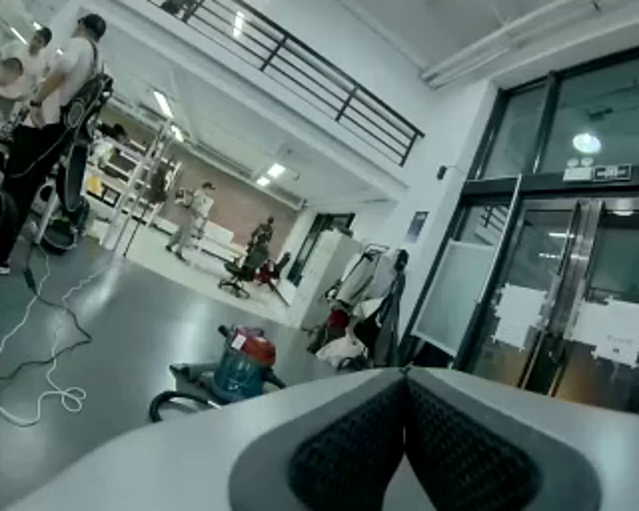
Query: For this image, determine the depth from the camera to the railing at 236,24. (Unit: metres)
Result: Roughly 3.871 m.
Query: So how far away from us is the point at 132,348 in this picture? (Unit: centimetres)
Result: 195.2 cm from the camera.
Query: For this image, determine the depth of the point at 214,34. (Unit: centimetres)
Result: I'd estimate 383.3 cm.
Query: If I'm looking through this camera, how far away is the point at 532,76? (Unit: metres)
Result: Roughly 3.179 m.
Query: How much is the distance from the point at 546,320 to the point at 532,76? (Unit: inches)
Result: The distance is about 139.8 in.
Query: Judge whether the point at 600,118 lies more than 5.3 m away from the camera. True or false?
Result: False.
